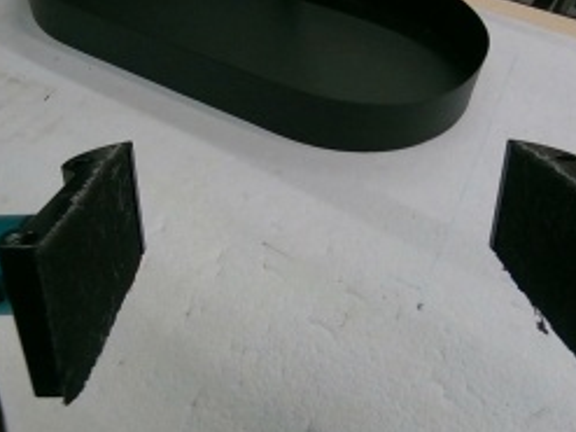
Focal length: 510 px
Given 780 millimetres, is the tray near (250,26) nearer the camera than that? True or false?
True.
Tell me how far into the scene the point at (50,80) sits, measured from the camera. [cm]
It's roughly 26.9 centimetres from the lens.
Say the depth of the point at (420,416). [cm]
Somewhere near 16.8 centimetres.
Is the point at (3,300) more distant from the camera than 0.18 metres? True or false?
False.
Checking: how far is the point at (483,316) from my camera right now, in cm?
Estimated at 19.5 centimetres.
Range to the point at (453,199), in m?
0.234 metres or so.
